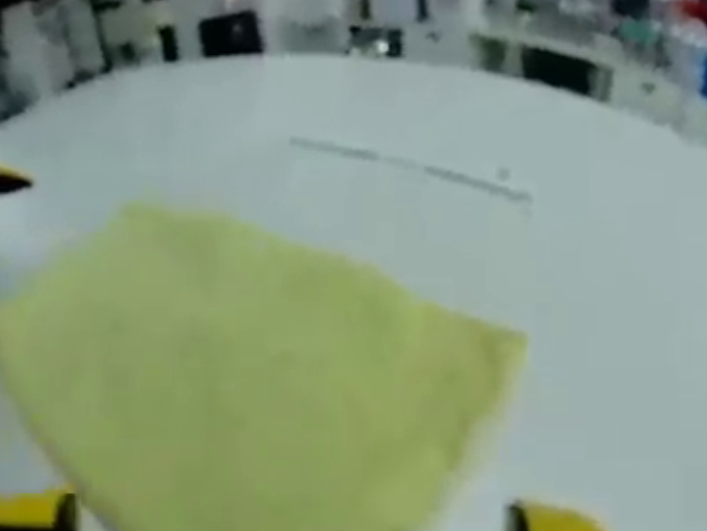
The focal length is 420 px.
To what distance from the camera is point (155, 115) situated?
70.9cm

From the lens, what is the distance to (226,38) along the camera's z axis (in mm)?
2323

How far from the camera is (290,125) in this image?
56.6cm

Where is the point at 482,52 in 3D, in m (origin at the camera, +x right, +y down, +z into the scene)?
(0.806, -1.268, 2.178)

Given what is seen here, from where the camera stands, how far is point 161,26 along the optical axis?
2.754m

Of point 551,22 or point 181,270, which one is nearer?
point 181,270

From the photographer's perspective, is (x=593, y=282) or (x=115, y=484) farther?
(x=593, y=282)

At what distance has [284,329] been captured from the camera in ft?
0.794

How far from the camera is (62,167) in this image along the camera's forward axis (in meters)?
0.544

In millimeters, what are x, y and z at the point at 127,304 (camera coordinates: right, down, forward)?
(-161, 26, 267)

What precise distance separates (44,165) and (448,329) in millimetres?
711

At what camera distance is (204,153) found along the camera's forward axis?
0.503 m

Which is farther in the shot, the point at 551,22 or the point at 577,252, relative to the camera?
the point at 551,22

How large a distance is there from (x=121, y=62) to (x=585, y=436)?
659.9 centimetres

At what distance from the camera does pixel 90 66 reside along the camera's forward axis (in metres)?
4.655

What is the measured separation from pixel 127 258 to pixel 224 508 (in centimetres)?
23.6

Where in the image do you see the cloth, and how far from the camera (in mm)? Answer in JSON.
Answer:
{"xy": [248, 391], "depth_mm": 209}

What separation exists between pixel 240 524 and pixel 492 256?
0.251 m
